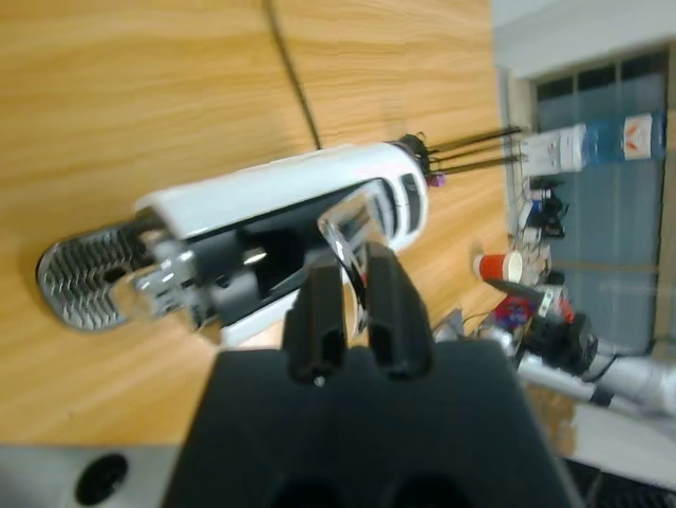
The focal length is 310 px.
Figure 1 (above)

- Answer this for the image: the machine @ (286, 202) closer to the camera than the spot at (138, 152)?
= Yes.
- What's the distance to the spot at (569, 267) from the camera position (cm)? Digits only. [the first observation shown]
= 231.3
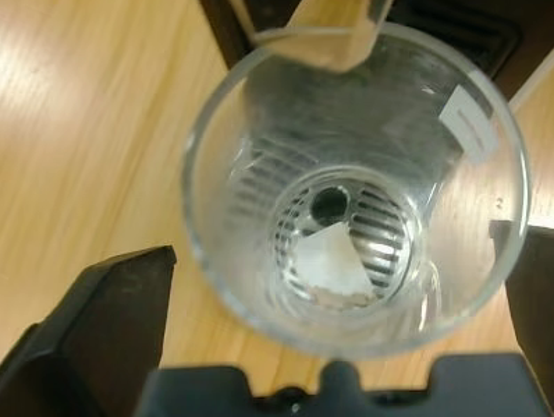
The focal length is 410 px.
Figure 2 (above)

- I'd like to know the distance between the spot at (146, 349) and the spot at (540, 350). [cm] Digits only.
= 9.2
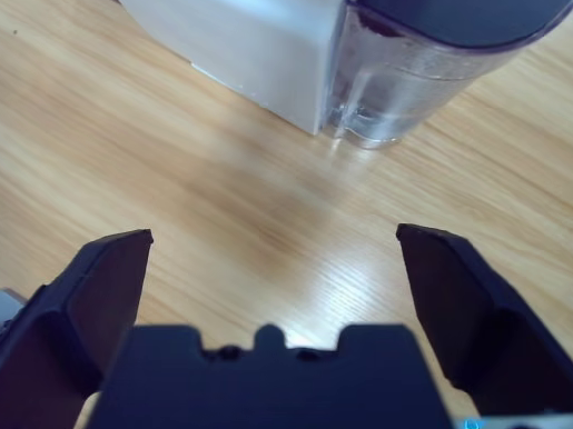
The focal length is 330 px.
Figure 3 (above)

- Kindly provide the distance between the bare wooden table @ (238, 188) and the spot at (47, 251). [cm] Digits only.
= 19.5
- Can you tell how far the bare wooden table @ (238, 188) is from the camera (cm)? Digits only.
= 29.6
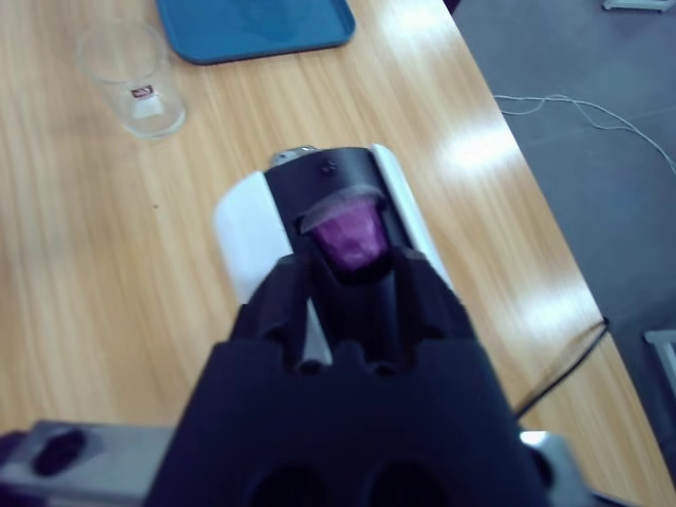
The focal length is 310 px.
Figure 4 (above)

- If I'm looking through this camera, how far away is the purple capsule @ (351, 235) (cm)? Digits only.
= 12.5
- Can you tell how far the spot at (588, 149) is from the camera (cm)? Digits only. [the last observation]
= 155.5
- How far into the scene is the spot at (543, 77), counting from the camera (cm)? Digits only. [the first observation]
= 193.8
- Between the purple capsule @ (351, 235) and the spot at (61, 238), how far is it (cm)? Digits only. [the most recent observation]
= 32.3
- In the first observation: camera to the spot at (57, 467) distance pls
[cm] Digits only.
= 28.2
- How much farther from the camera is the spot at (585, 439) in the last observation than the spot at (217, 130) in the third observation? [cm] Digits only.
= 7.3
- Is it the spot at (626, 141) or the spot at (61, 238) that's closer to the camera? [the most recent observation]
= spot at (61, 238)
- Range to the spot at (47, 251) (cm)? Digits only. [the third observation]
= 30.2
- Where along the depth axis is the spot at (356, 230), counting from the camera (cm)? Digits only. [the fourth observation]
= 12.5
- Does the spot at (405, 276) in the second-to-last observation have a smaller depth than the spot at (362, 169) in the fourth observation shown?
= No.
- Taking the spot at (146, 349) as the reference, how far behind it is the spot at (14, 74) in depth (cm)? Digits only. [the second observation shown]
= 13.0
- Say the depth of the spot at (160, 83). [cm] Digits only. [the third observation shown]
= 30.1
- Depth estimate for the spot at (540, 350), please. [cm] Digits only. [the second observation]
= 8.4
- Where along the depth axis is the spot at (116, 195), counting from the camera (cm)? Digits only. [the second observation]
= 20.8
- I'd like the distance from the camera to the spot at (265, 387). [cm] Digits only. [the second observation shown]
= 17.8
